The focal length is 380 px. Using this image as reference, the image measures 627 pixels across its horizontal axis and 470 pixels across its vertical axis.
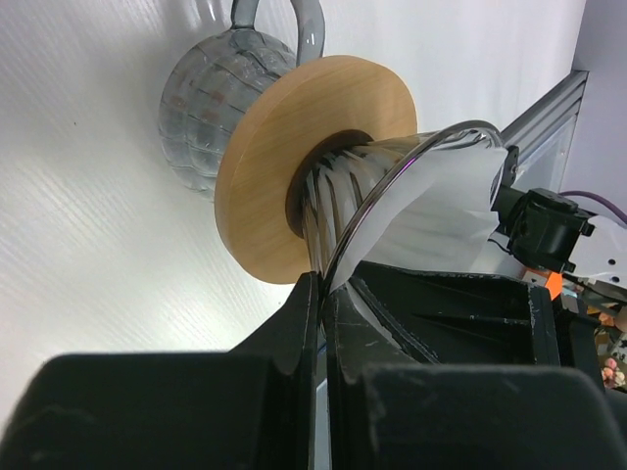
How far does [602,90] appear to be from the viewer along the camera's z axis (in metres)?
0.625

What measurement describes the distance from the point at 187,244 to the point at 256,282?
0.081m

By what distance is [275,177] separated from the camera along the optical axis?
15.0cm

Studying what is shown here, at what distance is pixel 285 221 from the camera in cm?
16.5

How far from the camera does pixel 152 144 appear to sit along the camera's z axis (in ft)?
0.757

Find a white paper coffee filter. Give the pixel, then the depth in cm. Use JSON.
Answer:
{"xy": [441, 211], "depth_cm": 17.2}

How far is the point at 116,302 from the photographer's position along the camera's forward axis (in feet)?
0.851

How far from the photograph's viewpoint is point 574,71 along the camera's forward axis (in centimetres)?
62.6

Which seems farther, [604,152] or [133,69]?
[604,152]

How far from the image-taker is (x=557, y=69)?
0.555 metres

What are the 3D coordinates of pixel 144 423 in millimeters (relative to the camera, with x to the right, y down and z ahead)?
(-14, 15, 31)

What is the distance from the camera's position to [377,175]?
0.132 meters

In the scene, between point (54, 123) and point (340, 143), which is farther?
point (54, 123)

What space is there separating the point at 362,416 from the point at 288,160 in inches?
4.90

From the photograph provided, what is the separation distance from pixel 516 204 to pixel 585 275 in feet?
0.365

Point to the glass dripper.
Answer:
(294, 166)

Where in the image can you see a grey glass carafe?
(196, 98)

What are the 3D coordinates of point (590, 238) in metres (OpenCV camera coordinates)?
(0.292, 0.003, 0.407)

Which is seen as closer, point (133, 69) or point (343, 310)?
point (343, 310)
